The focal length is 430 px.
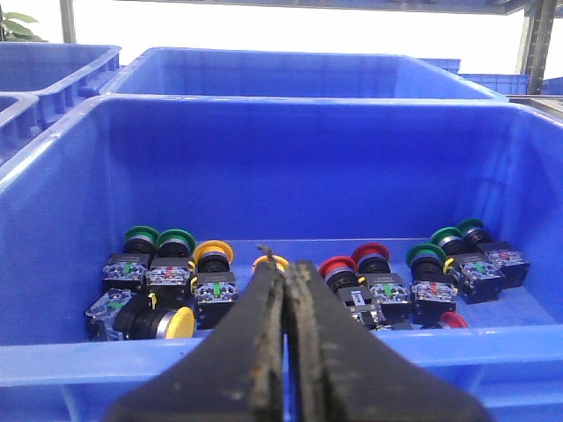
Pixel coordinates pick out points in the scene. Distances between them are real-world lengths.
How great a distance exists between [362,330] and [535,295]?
40.2 cm

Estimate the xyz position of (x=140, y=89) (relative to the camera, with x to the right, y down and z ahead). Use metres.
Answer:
(-0.179, -0.129, 0.546)

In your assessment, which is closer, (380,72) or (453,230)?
(453,230)

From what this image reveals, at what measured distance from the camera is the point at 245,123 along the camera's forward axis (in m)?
0.417

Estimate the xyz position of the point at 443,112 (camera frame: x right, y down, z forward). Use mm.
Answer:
(161, -78, 432)

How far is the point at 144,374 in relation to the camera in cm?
14.0

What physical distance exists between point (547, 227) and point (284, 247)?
0.821 feet

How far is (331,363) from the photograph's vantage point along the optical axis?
0.225ft

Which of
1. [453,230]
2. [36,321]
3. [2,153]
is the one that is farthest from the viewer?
[453,230]

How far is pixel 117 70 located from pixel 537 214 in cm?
57.1

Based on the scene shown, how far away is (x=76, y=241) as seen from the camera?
32.3 cm

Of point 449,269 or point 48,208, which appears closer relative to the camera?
point 48,208

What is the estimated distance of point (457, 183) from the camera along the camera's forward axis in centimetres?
46.8

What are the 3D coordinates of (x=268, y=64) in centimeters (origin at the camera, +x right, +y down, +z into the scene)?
(-2.3, -21.2, 72.3)

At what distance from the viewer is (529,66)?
82.74 inches

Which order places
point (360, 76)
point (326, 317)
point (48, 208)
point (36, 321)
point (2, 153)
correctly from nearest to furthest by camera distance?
point (326, 317) < point (36, 321) < point (48, 208) < point (2, 153) < point (360, 76)

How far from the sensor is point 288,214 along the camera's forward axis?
1.527 ft

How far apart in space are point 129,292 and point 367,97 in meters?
0.548

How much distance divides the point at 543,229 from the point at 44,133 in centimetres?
42.4

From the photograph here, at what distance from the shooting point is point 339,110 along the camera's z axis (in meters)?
0.420

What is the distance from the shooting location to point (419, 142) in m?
0.443

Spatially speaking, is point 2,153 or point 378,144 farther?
point 378,144

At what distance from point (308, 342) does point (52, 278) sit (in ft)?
0.839
